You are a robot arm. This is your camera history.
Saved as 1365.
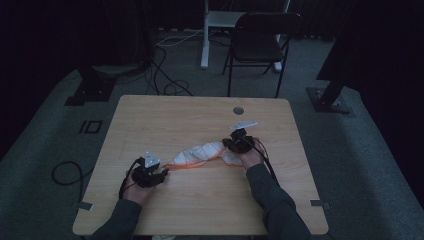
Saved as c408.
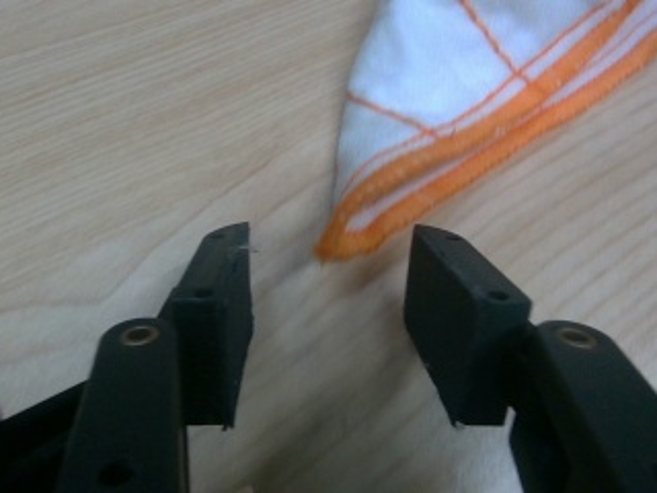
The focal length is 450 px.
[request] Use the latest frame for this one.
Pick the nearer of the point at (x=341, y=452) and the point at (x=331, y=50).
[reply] The point at (x=341, y=452).
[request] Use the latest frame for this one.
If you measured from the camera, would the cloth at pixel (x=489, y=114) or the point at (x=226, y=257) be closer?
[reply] The point at (x=226, y=257).
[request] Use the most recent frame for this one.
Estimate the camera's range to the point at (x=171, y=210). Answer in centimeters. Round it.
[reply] Roughly 12 centimeters.
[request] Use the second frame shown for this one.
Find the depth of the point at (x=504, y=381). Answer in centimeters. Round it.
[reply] Roughly 8 centimeters.
